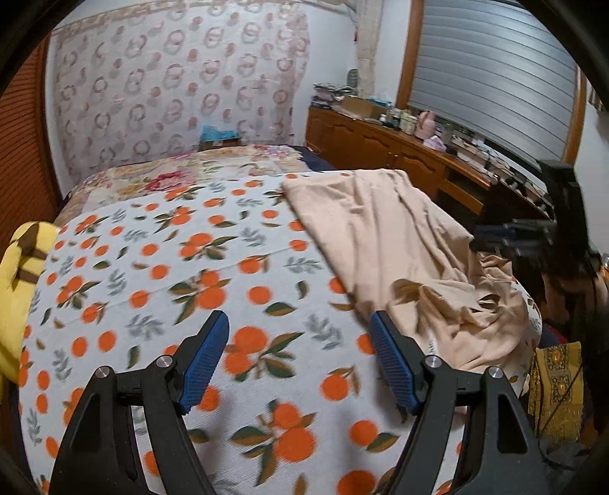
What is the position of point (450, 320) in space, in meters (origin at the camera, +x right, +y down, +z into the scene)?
(0.125, 0.053, 0.161)

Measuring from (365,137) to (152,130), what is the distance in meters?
1.633

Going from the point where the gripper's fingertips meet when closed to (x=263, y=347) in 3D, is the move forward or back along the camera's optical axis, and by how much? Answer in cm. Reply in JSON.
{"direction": "forward", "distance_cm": 3.6}

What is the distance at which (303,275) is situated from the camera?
0.224 meters

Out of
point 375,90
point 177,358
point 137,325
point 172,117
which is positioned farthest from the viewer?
point 375,90

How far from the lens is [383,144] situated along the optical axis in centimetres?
137.3

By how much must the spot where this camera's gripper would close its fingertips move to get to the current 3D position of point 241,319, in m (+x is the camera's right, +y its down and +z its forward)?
(-0.045, 0.015, 0.050)

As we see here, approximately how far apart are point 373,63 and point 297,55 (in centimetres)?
66.7

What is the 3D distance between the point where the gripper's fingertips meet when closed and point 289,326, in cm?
5.6

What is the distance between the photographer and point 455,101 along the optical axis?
3.713 feet

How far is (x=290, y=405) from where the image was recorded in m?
0.136

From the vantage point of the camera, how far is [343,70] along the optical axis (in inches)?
68.32

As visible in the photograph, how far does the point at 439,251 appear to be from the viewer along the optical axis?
0.254m

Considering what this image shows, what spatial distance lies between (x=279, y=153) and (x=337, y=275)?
3.958ft

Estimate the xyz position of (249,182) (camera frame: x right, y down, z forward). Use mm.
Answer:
(-76, -114, 350)

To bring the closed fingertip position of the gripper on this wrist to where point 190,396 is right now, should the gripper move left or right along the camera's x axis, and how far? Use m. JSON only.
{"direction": "left", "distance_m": 0.037}

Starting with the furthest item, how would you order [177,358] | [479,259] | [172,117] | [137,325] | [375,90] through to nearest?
[375,90]
[172,117]
[479,259]
[137,325]
[177,358]

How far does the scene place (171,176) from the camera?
935mm

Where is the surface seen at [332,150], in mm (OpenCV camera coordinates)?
(283, -894, 1831)

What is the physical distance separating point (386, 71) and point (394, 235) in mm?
2049

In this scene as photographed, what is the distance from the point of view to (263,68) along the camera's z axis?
57.57 inches

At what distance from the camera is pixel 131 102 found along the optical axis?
1.143 meters

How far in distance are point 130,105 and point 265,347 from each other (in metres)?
1.994

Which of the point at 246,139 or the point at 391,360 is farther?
the point at 246,139

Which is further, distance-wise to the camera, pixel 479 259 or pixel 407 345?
pixel 479 259

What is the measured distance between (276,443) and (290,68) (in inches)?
88.00
